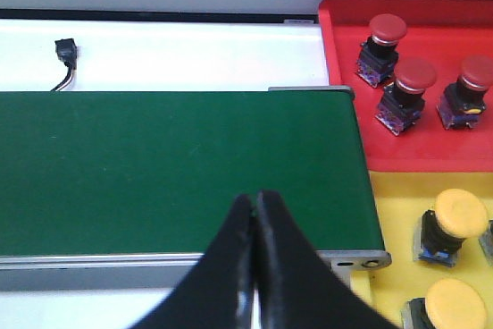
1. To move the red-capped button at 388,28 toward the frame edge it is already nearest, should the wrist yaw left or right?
left
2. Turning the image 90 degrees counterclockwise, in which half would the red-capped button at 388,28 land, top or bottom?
top
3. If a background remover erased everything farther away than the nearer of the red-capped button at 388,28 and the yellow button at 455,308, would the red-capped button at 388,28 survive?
no
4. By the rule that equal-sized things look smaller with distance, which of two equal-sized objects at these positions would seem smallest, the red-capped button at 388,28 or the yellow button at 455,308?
the red-capped button
